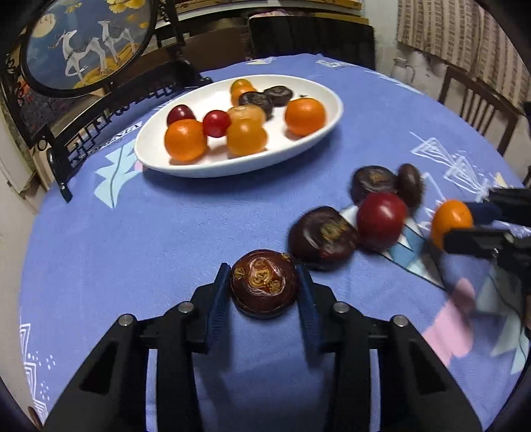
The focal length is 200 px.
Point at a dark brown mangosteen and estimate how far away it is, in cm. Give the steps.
Pixel: (263, 282)
Edge pixels: (263, 249), (263, 318)
Apparent size = 318 - 249 = 69 px
Real size ≈ 4.0 cm
Depth = focal length · real size / apparent size = 200 · 4.0 / 69 = 11.6 cm
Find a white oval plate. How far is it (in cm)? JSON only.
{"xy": [281, 149], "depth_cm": 14.7}
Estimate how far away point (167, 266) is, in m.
0.140
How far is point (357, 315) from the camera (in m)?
0.070
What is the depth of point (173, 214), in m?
0.168
